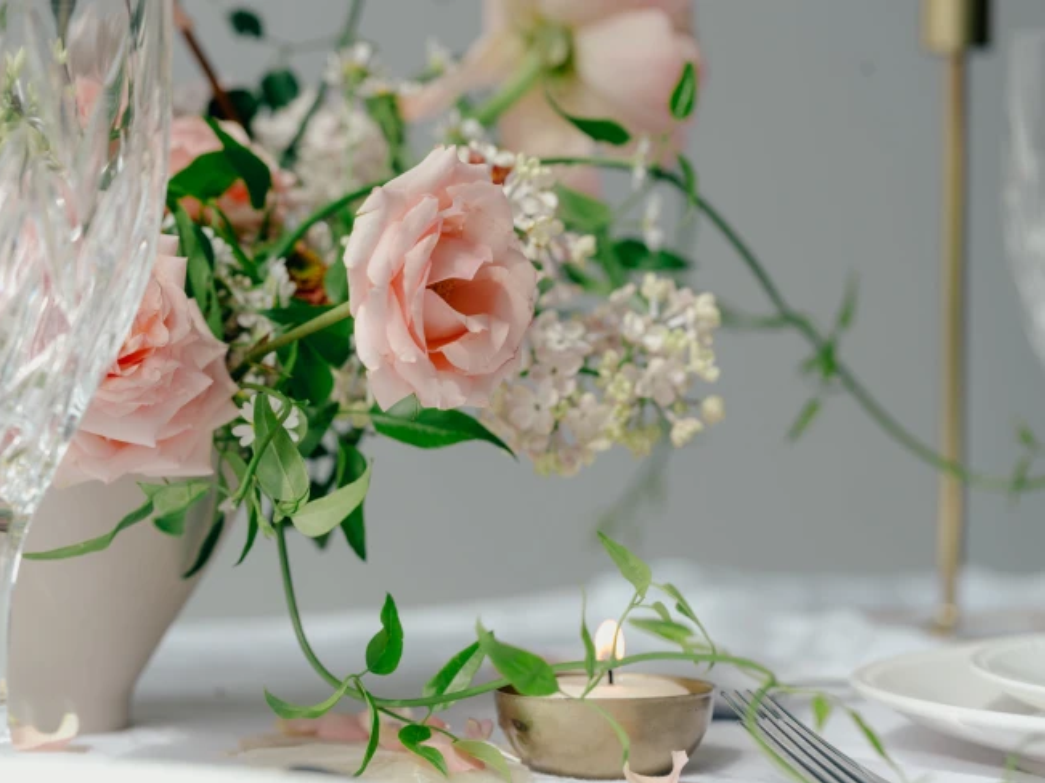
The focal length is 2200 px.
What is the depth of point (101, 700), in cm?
68.9
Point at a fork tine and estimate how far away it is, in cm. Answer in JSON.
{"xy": [814, 762], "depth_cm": 57.5}
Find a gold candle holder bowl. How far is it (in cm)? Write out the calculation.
Pixel: (594, 737)
Edge pixels: (506, 735), (708, 724)
Size in the image = √((708 - 506)² + (735 - 724)²) = 202 px
Physical size ≈ 5.5 cm
Distance from the camera = focal length × physical size / size in the image = 2200 × 5.5 / 202 = 59.9 cm
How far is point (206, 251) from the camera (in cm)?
65.0
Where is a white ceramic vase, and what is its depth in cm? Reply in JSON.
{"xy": [50, 599], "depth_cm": 66.7}
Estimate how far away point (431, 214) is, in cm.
57.9
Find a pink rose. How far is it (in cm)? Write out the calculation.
Pixel: (437, 286)
Edge pixels: (440, 148), (440, 408)
Size in the image = 408 - 148 = 260 px
Physical size ≈ 6.9 cm
Distance from the camera = focal length × physical size / size in the image = 2200 × 6.9 / 260 = 58.4 cm
